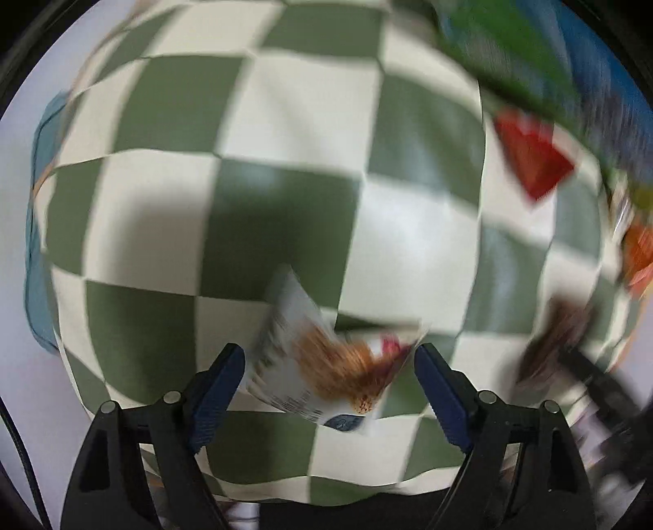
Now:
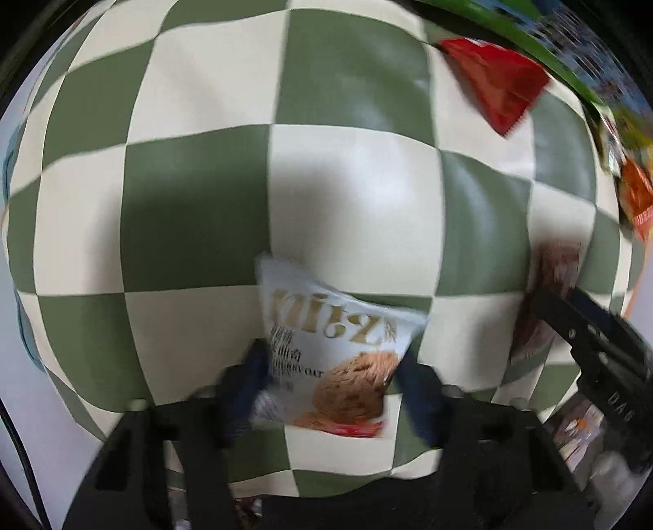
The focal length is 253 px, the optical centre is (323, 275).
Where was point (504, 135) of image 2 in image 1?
[533, 205]
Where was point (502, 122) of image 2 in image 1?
[533, 194]
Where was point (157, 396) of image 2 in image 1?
hidden
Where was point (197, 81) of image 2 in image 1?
[294, 111]
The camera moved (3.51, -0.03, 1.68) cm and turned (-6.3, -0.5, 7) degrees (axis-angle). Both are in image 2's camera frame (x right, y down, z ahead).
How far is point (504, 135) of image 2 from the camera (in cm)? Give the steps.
Match in image 1: (533, 205)
Lens distortion: too large to triangulate
Depth by eye ≈ 10.1 cm
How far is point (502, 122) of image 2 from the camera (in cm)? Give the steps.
Match in image 1: (533, 194)
Lens distortion: too large to triangulate
Depth by eye ≈ 9.7 cm
